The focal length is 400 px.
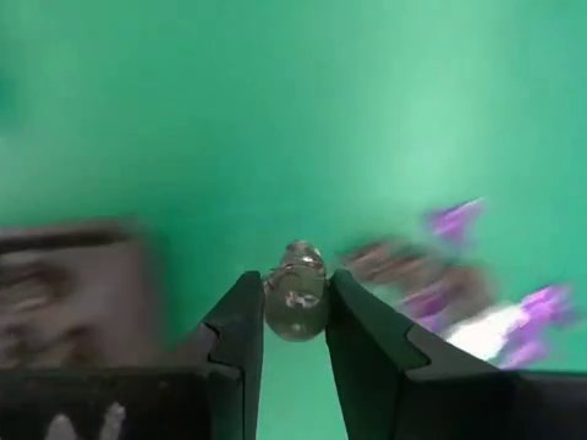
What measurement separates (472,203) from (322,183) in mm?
66

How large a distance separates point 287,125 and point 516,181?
10.3cm

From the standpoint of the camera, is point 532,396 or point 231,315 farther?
point 231,315

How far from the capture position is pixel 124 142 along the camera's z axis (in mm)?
178

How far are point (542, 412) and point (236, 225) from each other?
15.4cm

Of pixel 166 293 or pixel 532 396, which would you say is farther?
pixel 166 293

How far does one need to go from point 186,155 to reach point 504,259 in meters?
0.150

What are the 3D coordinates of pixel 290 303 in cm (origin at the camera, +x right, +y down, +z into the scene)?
(-0.1, 2.1, 10.1)

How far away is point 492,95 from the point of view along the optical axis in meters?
0.178

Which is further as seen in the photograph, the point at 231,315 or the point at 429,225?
the point at 429,225

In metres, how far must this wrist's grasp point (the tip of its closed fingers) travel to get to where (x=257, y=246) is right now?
0.077

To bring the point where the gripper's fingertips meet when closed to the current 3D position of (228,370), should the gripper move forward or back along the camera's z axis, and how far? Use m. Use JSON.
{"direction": "back", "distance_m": 0.052}

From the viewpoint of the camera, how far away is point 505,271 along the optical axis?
0.605 feet

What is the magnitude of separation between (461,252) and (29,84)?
21.2 cm

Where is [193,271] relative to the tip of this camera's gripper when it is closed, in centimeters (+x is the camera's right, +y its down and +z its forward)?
(-4.9, 0.6, 7.5)

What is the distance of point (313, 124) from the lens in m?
0.179

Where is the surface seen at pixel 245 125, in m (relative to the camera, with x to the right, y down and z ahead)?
(-0.022, -0.043, 0.179)

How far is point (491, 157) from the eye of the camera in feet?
0.591

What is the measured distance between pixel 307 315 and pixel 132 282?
115 millimetres

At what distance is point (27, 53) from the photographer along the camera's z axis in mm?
173

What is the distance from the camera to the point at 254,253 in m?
0.184

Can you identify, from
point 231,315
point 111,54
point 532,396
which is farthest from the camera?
point 111,54

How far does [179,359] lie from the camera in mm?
60

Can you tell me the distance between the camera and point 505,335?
18.6cm

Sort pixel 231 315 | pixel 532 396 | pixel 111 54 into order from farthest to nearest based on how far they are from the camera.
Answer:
pixel 111 54
pixel 231 315
pixel 532 396

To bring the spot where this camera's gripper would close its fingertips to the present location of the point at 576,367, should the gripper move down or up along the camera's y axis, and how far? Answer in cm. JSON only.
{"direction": "down", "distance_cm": 4.7}

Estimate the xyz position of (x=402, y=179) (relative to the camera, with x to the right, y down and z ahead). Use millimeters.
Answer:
(48, -18, 181)
